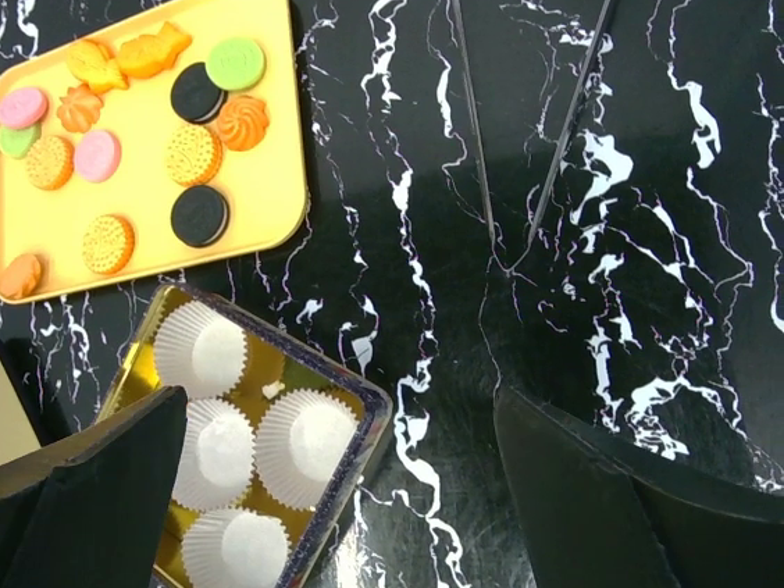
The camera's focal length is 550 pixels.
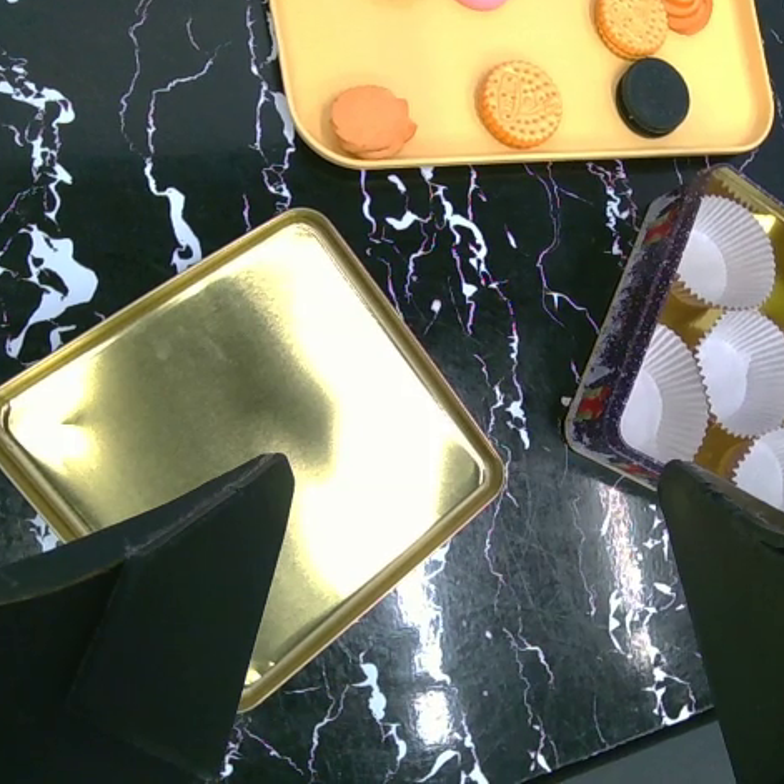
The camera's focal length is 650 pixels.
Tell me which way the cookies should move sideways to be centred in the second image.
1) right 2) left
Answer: 2
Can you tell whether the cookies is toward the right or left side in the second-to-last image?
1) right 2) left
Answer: 2
